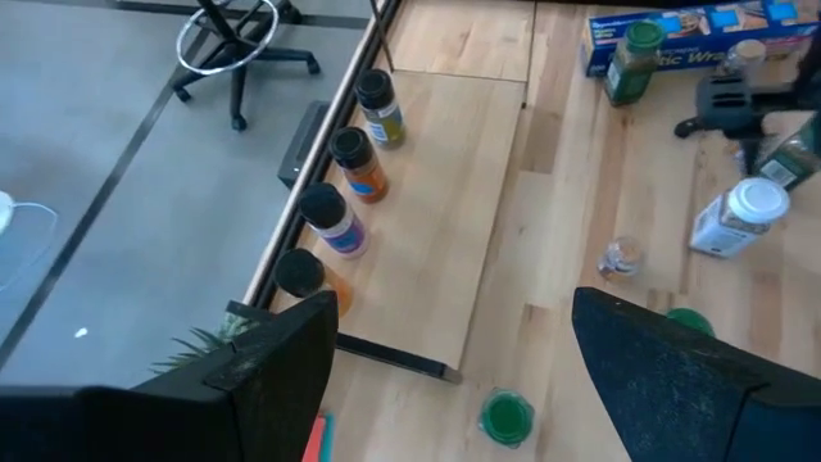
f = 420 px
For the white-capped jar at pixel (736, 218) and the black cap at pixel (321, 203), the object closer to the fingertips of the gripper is the black cap.
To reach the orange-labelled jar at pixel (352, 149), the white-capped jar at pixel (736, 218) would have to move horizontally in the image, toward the left.
